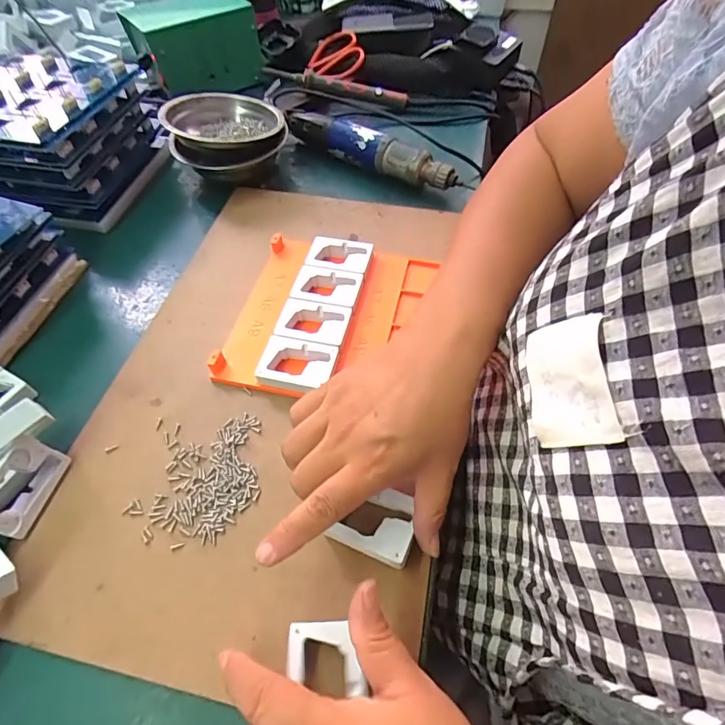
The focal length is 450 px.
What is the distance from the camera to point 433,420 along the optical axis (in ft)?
0.81

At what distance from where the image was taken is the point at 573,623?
19.6 centimetres

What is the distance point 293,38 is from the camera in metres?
0.62

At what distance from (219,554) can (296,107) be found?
0.50 metres

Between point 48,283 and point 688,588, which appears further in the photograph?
point 48,283

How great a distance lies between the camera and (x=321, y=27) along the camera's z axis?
0.62 meters

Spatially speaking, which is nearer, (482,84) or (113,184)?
(113,184)

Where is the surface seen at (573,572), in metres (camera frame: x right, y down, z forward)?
(0.090, 0.089, 0.189)

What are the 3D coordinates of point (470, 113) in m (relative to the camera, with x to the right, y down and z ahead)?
(0.138, -0.317, 0.570)

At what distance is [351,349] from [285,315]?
6.3 centimetres

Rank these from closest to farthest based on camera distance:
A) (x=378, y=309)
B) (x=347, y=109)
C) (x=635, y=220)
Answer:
(x=635, y=220)
(x=378, y=309)
(x=347, y=109)

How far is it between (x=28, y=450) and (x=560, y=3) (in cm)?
93.0

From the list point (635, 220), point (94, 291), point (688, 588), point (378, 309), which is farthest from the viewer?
point (94, 291)

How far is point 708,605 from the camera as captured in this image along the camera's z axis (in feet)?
0.49

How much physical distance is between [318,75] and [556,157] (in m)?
0.40

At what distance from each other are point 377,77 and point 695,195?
50.8 centimetres

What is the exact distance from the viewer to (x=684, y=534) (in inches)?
6.22

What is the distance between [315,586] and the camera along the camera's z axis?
0.27m

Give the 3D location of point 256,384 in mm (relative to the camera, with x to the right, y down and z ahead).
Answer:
(-83, 17, 351)

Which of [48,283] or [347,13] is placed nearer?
[48,283]

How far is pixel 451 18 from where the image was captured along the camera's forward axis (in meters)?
0.65

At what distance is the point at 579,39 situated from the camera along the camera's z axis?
77.4 cm
